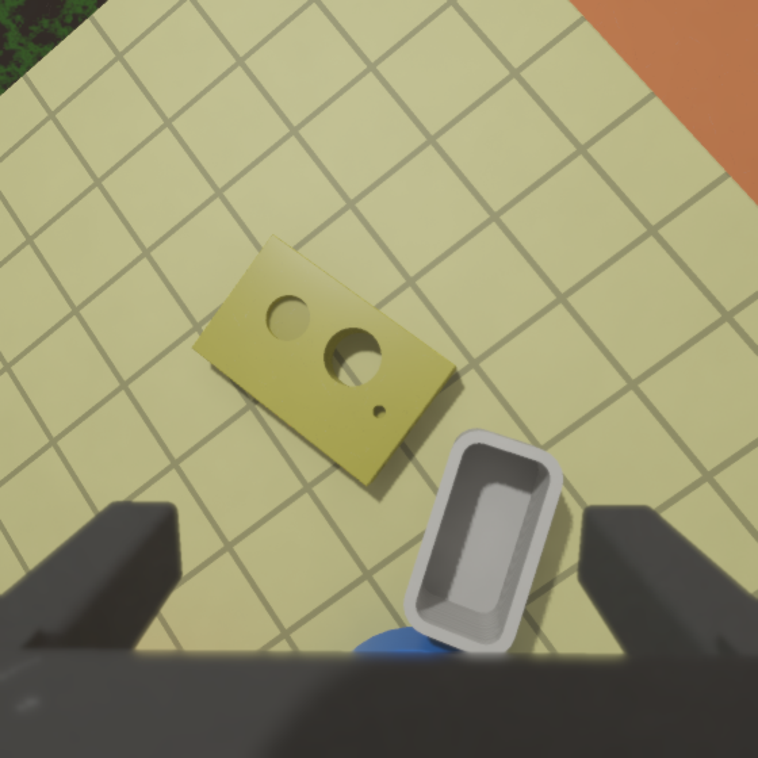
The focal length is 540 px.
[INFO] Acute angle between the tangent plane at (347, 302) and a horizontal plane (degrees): 0°
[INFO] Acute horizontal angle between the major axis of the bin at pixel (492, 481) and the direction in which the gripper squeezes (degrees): 72°
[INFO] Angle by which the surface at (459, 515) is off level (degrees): 0°
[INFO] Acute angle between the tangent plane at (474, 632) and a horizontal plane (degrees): 90°
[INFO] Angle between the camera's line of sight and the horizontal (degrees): 80°
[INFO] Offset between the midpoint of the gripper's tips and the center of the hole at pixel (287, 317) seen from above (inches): 4 inches
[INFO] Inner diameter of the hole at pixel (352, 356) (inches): 1 inch
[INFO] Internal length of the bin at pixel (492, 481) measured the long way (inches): 3 inches
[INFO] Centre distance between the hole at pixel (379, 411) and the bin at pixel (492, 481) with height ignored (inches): 3 inches
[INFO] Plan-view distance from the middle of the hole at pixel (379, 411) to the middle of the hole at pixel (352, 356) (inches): 1 inch
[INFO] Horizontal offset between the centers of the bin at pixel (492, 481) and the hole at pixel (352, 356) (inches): 4 inches
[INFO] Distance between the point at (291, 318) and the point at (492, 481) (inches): 5 inches
